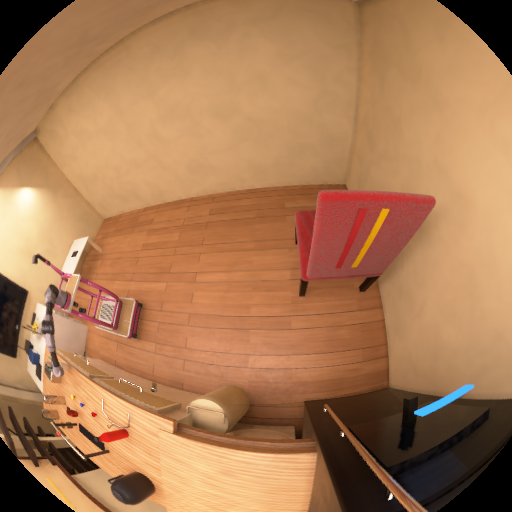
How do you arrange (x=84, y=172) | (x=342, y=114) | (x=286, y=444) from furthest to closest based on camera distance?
(x=84, y=172)
(x=342, y=114)
(x=286, y=444)

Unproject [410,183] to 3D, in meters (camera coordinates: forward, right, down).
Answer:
(1.024, 1.179, -0.553)

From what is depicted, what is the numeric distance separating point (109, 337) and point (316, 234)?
9.338 feet

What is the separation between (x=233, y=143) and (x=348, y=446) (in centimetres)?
288.8

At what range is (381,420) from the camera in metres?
0.517

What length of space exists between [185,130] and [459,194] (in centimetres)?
272.1

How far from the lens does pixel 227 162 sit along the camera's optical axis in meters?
2.377

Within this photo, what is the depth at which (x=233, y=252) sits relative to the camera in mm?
2257

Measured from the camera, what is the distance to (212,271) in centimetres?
217.2

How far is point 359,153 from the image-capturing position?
6.045ft

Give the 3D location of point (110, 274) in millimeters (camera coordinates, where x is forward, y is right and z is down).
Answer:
(2460, -2400, 305)

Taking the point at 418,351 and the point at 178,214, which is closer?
the point at 418,351

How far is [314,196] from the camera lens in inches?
99.04

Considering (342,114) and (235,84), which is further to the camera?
(342,114)

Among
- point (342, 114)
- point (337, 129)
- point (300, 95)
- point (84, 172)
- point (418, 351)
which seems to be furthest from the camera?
point (84, 172)

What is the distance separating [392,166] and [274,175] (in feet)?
5.480

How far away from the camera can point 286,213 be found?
2.431 m

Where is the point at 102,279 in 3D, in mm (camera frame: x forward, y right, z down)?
(2444, -2604, 399)

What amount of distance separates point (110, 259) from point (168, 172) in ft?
5.958

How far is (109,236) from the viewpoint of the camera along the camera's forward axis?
296.2cm

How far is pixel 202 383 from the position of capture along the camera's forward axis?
1541 mm

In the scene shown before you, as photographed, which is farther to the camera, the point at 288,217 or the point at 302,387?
the point at 288,217

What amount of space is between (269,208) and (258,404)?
92.01 inches
